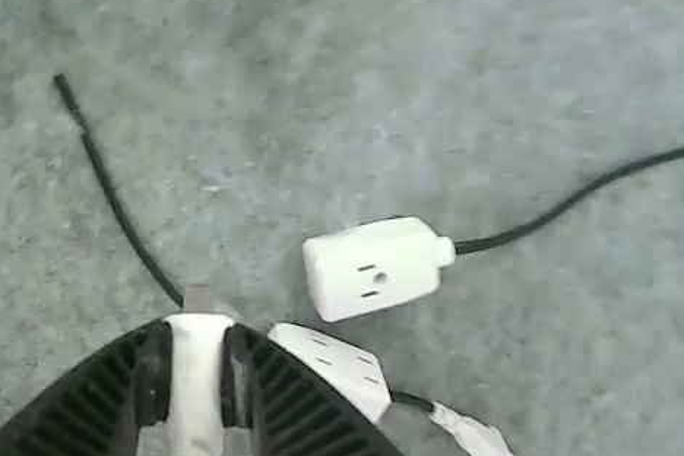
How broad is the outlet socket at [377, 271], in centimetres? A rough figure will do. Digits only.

3

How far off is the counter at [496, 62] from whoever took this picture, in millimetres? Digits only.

260

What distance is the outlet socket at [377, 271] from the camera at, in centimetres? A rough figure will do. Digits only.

26

